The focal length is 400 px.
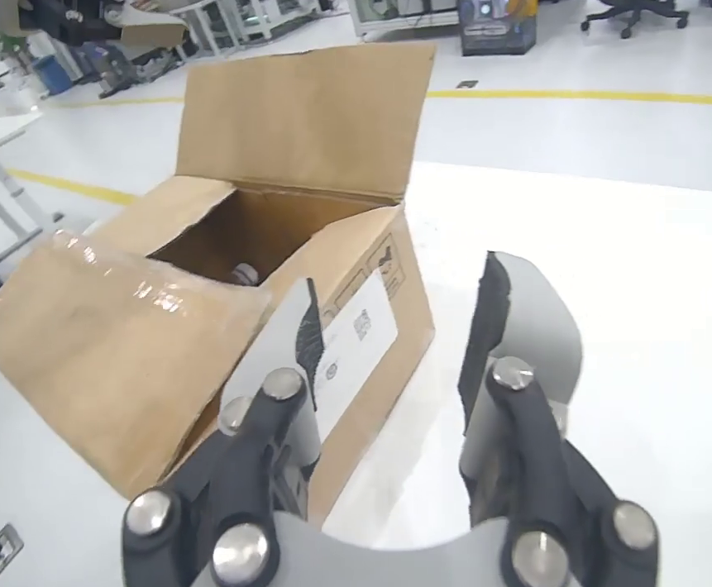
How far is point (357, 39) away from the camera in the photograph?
3.59 m

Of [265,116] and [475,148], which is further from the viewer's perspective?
[475,148]

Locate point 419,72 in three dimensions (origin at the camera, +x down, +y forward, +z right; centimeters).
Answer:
(-15.3, 26.8, 4.2)

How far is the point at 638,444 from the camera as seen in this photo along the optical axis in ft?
0.90

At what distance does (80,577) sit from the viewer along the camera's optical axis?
97.9 centimetres

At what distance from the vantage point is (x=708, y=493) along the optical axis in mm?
237

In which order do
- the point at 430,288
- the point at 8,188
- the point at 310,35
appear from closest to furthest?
the point at 430,288 → the point at 8,188 → the point at 310,35

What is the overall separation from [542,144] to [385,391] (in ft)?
5.69

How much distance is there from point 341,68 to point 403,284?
0.18m

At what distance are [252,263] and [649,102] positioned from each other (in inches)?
83.51

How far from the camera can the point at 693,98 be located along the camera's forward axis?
5.301ft

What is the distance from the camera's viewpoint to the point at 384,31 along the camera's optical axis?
3447 millimetres

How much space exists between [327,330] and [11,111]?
22.142ft

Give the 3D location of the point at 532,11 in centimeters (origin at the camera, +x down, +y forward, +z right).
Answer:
(-183.3, 237.8, 112.8)

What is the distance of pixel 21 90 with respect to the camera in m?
5.39

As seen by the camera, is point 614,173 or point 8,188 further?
point 8,188

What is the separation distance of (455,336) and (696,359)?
21.3 cm

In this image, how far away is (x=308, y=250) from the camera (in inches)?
12.43

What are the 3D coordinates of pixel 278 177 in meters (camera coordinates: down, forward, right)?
(-0.103, 0.365, -0.072)

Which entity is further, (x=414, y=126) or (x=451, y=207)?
(x=451, y=207)

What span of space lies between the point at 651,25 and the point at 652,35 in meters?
0.19

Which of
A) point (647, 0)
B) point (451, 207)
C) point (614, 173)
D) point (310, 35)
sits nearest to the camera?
point (451, 207)

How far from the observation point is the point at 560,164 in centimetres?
155.3
